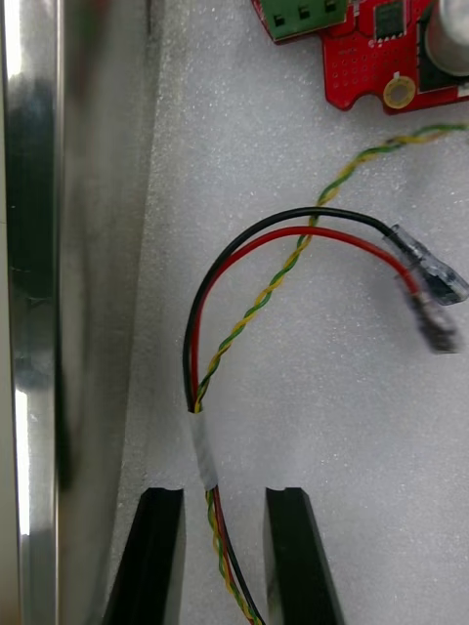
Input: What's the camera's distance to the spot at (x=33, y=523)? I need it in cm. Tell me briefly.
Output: In this image, the depth of the spot at (x=33, y=523) is roughly 9.4 centimetres.
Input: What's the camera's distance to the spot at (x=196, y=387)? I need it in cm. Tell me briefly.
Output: In this image, the depth of the spot at (x=196, y=387) is roughly 10.6 centimetres.
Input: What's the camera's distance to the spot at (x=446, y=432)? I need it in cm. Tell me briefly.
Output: In this image, the depth of the spot at (x=446, y=432) is roughly 10.3 centimetres.
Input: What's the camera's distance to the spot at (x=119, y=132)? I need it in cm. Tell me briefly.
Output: In this image, the depth of the spot at (x=119, y=132) is roughly 8.6 centimetres.
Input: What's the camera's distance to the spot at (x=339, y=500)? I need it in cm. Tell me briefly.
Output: In this image, the depth of the spot at (x=339, y=500) is roughly 11.2 centimetres.
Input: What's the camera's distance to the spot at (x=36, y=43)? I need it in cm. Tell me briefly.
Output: In this image, the depth of the spot at (x=36, y=43) is roughly 6.7 centimetres.
